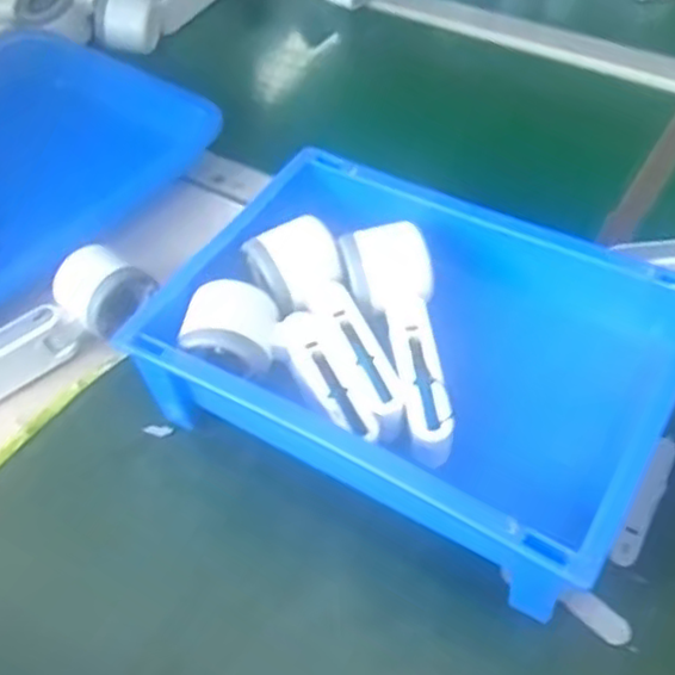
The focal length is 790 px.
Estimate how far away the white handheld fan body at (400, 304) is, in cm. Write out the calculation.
Endpoints: (377, 226), (445, 460)
Actual span ≈ 15.1 cm
Span in pixels = √((445 - 377)² + (460 - 226)²) = 244 px
Depth = focal length · actual span / span in pixels = 790 · 15.1 / 244 = 48.9 cm
